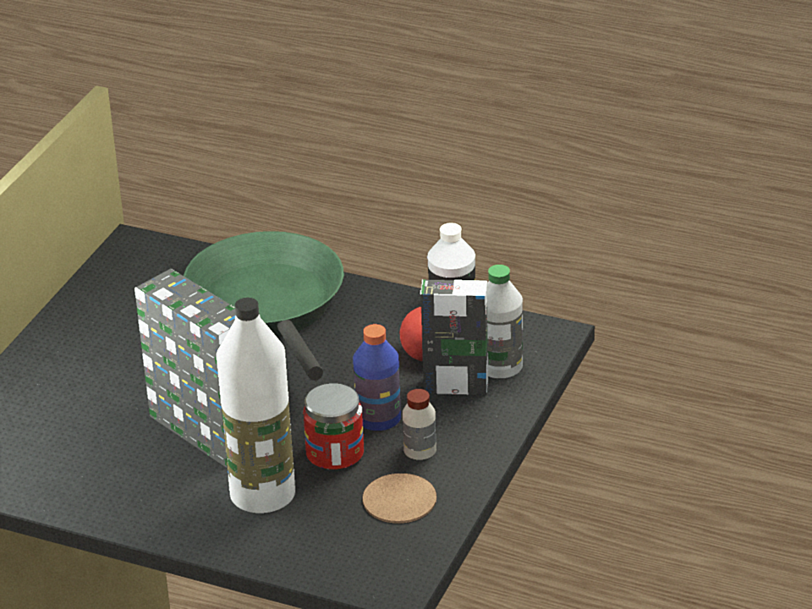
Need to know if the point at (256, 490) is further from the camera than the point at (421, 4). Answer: Nope
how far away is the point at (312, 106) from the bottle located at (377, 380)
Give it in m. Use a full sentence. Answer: distance from the bottle located at (377, 380) to the point at (312, 106) is roughly 2.68 m
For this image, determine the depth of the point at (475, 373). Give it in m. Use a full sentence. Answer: From the viewpoint of this photo, the point at (475, 373) is 3.39 m away.
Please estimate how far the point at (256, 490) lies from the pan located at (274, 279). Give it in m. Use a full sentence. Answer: The distance of the point at (256, 490) from the pan located at (274, 279) is about 0.54 m.
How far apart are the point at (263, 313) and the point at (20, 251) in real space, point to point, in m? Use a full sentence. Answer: The real-world distance between the point at (263, 313) and the point at (20, 251) is approximately 0.37 m.
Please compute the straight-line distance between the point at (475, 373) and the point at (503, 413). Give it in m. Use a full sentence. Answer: The real-world distance between the point at (475, 373) and the point at (503, 413) is approximately 0.07 m.
